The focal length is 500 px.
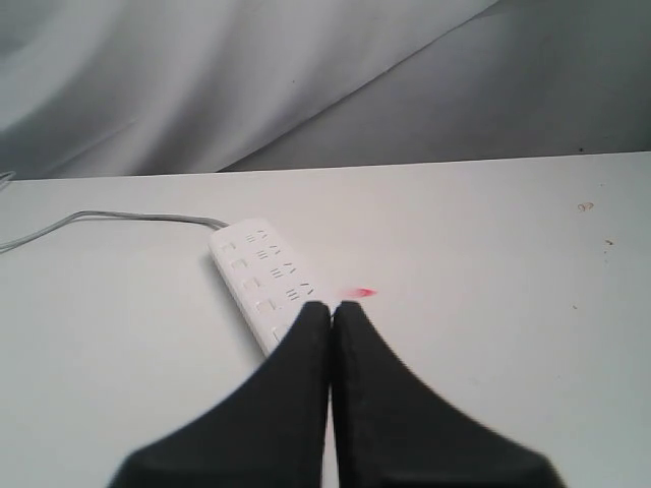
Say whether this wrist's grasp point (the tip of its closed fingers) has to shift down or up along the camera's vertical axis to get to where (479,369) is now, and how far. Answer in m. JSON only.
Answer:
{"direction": "down", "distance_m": 0.071}

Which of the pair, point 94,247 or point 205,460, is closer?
point 205,460

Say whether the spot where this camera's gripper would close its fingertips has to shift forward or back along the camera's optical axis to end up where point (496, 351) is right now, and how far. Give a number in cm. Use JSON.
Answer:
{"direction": "forward", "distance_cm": 25.0}

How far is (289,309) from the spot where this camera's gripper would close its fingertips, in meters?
0.304

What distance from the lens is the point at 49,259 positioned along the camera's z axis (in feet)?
2.076

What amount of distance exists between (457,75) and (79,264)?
608 millimetres

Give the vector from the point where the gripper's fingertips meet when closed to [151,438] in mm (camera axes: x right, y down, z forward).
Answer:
(-123, 118, 235)

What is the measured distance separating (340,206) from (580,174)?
279mm

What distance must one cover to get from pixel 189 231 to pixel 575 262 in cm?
43.5

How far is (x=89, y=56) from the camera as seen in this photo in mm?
937

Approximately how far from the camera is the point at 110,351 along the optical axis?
45.1 cm

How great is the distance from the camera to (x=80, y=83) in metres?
0.978

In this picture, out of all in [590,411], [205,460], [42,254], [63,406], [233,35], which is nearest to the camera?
[205,460]

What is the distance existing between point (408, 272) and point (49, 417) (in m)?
0.321

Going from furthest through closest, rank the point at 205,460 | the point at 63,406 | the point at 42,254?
the point at 42,254
the point at 63,406
the point at 205,460

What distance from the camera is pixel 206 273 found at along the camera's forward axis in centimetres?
53.7

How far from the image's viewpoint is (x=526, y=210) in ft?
1.742

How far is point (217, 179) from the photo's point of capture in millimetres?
773

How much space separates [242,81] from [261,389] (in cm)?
87.2

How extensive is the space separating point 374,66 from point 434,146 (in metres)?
0.174

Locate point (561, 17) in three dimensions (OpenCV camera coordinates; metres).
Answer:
(0.334, -0.288, 0.711)

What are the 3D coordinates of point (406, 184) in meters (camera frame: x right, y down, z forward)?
(0.104, -0.048, 0.637)

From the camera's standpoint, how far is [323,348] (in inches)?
3.68

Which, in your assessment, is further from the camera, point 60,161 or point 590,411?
point 60,161

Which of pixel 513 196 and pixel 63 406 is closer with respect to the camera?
pixel 63 406

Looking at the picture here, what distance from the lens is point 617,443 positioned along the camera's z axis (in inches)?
11.51

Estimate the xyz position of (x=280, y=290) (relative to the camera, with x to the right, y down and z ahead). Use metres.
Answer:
(-0.039, 0.060, 0.445)
